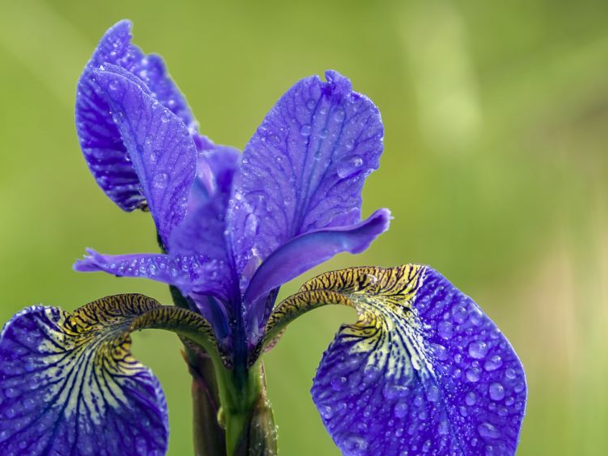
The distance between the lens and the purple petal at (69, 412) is 19.3 cm.
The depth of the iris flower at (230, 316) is 19.8 cm.
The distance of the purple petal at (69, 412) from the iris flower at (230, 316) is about 2.6 cm.
